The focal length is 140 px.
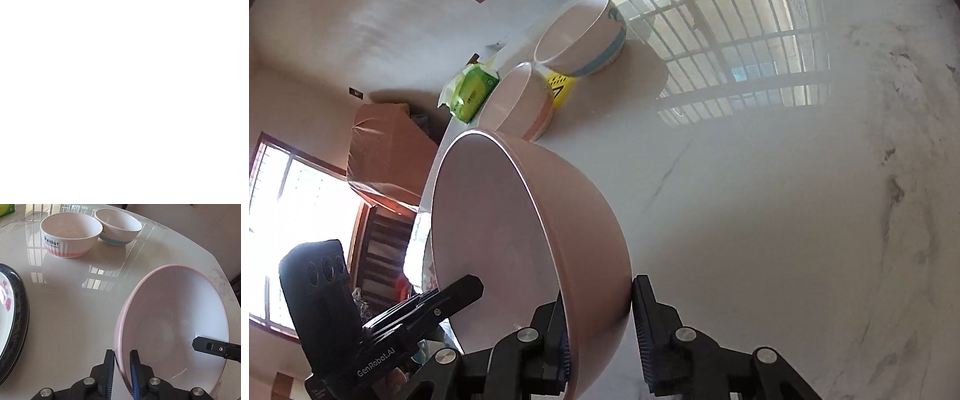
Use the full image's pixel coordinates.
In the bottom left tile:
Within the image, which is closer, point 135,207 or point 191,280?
point 191,280

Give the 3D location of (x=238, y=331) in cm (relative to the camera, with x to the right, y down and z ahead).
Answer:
(40.2, 8.8, 35.2)

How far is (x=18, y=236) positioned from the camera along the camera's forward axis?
234 millimetres

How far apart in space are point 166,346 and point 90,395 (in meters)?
0.126

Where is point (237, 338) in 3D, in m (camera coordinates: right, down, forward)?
(0.375, 0.104, 0.327)

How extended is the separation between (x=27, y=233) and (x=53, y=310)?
0.220 metres

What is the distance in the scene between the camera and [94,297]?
0.710ft

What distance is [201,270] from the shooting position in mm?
444

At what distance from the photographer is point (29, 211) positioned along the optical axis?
0.302m

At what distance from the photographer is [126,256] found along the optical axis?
0.307 meters

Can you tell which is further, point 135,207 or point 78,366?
point 135,207

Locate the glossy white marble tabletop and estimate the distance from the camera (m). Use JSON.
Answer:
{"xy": [77, 298], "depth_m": 0.205}

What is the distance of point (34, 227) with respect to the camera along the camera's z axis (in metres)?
0.266

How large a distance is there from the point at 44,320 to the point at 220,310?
0.235 meters

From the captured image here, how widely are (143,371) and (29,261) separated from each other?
0.819ft

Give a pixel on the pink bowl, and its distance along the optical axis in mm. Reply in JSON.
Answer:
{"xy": [172, 327], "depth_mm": 170}

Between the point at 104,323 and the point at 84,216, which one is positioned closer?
the point at 104,323

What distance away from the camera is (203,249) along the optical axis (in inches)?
24.77

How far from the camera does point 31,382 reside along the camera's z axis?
12.1 cm
